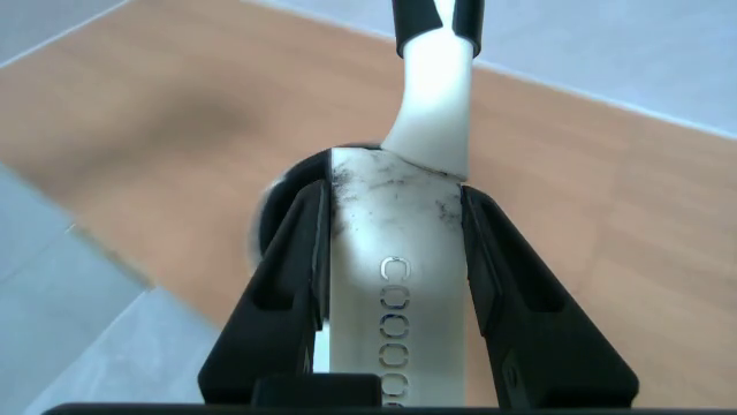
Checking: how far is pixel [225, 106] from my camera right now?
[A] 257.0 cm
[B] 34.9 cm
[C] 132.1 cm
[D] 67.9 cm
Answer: D
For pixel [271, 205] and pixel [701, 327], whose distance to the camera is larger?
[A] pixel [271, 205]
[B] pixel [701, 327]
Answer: B
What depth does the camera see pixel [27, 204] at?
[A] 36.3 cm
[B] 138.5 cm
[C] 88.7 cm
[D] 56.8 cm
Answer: C
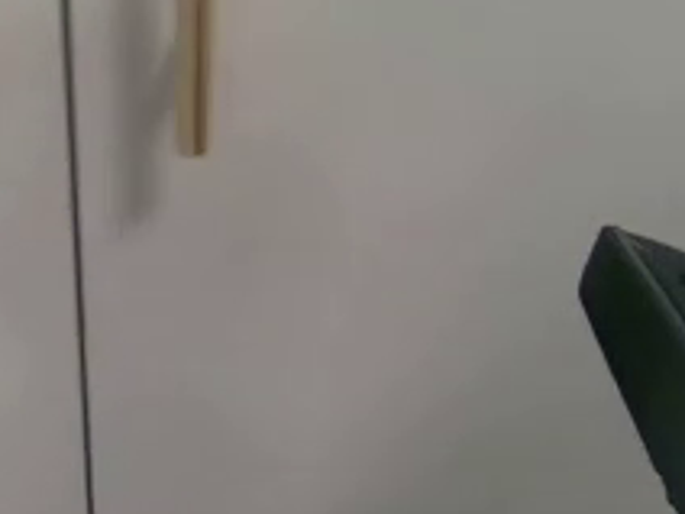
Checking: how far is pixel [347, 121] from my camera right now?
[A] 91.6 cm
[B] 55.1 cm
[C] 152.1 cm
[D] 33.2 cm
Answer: D
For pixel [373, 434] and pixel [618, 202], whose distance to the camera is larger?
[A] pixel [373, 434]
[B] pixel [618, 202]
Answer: A
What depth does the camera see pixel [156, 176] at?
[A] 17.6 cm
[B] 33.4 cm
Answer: B
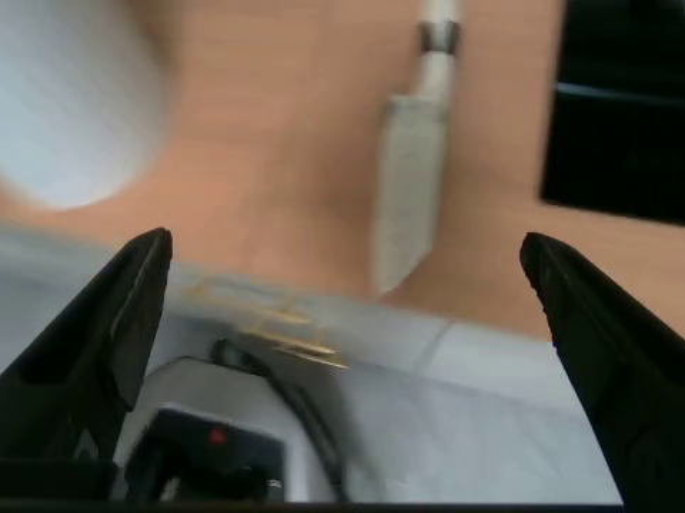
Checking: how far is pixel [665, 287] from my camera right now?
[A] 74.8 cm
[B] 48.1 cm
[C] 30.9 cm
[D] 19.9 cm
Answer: C
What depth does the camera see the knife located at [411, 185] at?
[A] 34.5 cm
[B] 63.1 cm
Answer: A
